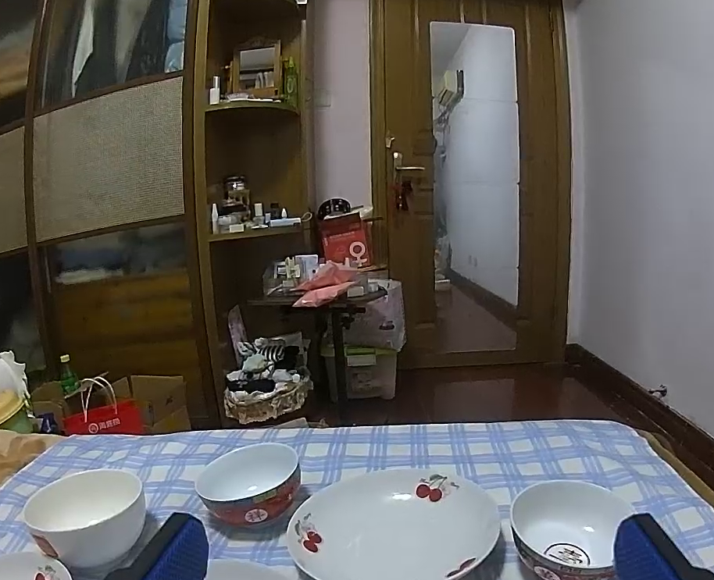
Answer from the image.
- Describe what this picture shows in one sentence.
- White bowls and plates sit on a checked cloth in a room with a wooden cabinet, corner shelves and a closed door with a mirror on it.
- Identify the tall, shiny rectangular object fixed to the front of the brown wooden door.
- It is a mirror.
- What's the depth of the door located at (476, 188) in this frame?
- Roughly 2.13 m.
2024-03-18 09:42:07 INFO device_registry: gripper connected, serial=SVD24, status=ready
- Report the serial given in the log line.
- The serial is SVD24.
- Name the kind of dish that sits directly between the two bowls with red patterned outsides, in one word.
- Plate
